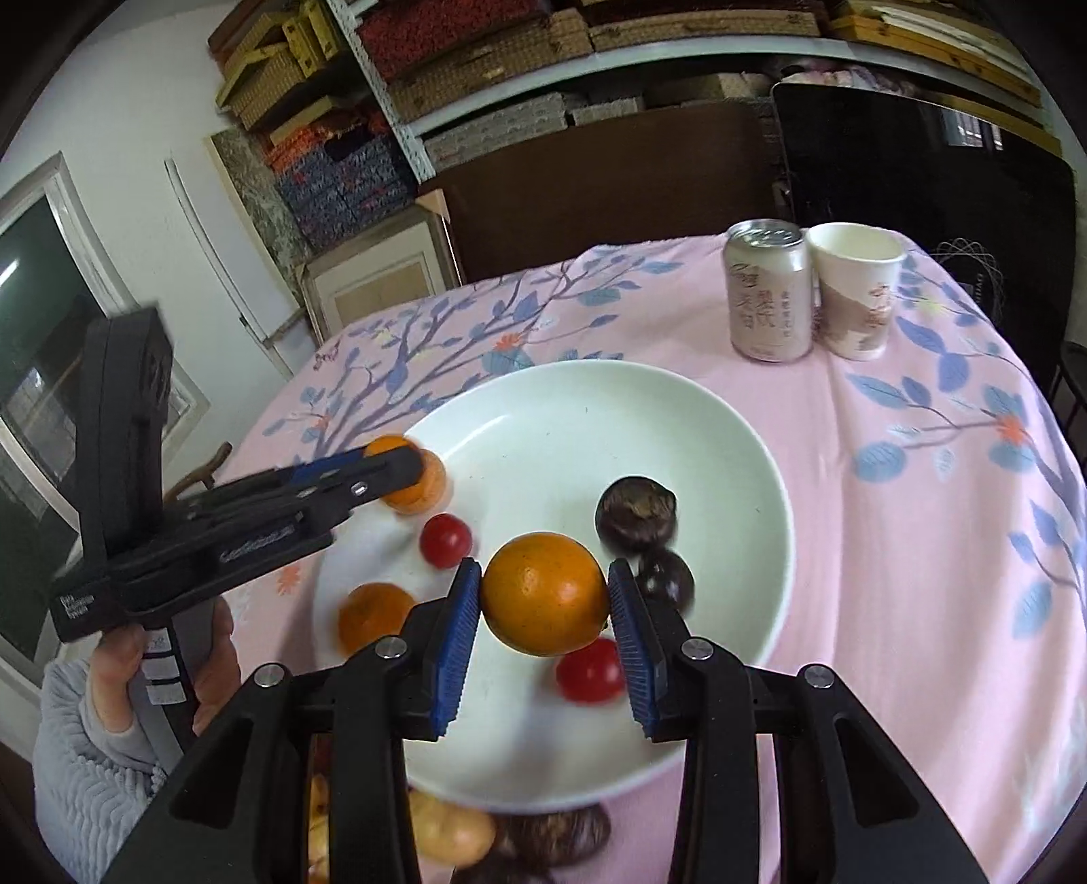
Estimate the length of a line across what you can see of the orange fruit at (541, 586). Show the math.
True size: about 3.6 cm
Endpoints: (528, 534), (558, 654)
Size in pixels = sqrt((558 - 528)^2 + (654 - 534)^2) = 124 px
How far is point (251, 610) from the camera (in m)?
0.27
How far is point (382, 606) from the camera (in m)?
0.18
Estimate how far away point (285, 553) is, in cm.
11.0
